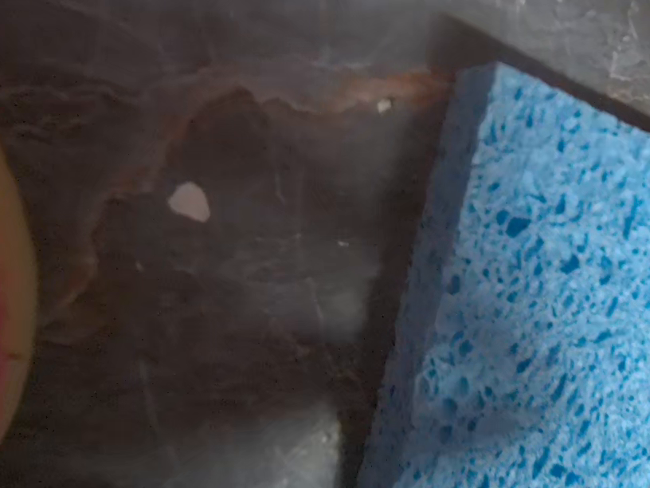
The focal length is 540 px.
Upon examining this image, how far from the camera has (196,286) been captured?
0.100 meters

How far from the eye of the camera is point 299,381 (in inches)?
4.25

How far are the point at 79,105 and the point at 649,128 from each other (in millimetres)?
119

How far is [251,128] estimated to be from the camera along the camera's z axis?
98mm

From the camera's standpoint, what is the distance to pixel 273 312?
4.11 inches

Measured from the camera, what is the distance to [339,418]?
11.2 centimetres

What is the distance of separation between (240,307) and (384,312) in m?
0.028

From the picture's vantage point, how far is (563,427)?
0.111 metres

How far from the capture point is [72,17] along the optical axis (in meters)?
0.089

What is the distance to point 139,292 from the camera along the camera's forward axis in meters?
0.098

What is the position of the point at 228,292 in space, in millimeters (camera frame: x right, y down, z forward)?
(-16, 8, 102)

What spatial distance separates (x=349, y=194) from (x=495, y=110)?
31 millimetres

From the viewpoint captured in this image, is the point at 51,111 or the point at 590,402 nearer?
the point at 51,111

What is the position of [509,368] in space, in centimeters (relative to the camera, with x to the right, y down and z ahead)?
(3.8, 2.4, 10.3)

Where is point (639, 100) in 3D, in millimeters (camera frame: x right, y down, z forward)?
(75, -32, 119)

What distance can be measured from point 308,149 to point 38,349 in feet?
0.174

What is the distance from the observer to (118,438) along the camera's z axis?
10.1cm

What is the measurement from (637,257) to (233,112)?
87mm

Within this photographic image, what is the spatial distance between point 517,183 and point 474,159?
0.41 inches
